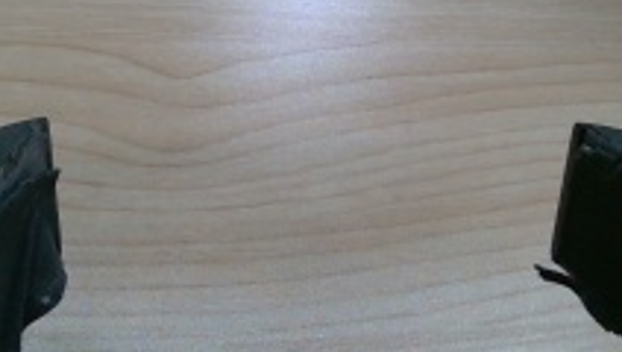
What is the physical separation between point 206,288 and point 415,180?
5.6 centimetres

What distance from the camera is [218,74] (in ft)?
0.524

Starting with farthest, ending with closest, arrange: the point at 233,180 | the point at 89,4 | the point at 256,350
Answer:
the point at 89,4, the point at 233,180, the point at 256,350

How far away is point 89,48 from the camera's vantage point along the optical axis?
15.6cm

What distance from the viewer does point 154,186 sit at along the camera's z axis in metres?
0.135

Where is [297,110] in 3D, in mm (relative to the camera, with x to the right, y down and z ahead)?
(-4, -16, 158)

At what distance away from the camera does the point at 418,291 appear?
133mm

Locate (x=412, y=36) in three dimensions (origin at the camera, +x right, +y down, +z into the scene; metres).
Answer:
(0.028, -0.040, 0.185)

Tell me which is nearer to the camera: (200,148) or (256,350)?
(256,350)

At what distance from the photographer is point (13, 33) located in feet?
0.507

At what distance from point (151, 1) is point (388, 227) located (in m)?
0.091

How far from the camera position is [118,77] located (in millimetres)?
152

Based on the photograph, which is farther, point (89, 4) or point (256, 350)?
point (89, 4)

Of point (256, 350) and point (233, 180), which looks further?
point (233, 180)

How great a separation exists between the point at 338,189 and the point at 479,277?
0.035m

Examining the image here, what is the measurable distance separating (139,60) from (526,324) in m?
0.107

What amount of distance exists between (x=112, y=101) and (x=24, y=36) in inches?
1.26

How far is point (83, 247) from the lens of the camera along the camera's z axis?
122mm

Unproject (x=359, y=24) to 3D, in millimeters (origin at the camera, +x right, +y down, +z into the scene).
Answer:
(13, -43, 183)

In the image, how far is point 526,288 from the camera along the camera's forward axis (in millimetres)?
139

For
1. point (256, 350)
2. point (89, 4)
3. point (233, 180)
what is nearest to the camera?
point (256, 350)

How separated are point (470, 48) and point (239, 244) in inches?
3.81

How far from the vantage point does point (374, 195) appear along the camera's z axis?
0.146m
